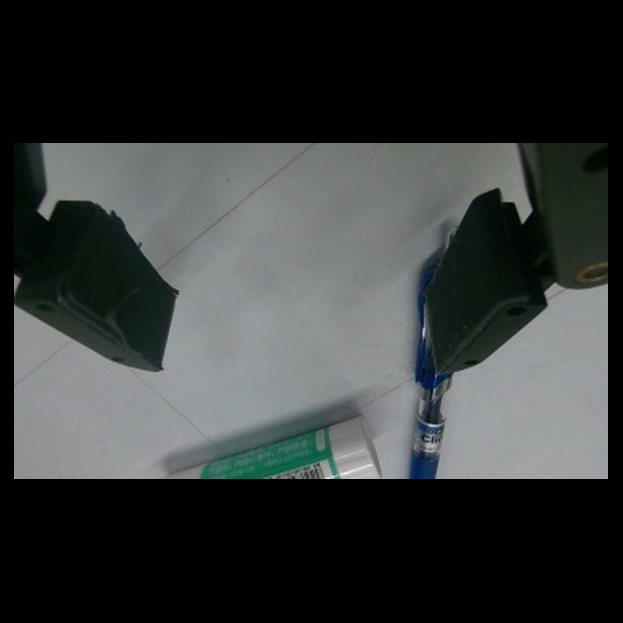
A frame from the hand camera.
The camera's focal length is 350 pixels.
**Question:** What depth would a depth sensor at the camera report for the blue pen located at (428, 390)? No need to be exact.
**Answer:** about 135 mm

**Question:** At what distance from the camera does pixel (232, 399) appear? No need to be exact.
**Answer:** about 144 mm

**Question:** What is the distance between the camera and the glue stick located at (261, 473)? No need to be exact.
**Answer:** about 135 mm

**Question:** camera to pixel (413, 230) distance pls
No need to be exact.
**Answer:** about 117 mm

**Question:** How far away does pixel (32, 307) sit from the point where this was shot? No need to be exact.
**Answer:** about 67 mm

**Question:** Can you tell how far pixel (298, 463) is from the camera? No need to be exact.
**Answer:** about 133 mm

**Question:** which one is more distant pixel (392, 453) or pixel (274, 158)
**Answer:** pixel (392, 453)

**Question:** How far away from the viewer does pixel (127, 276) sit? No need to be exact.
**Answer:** about 84 mm

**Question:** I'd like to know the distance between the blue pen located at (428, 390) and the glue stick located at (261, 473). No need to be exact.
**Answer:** about 73 mm

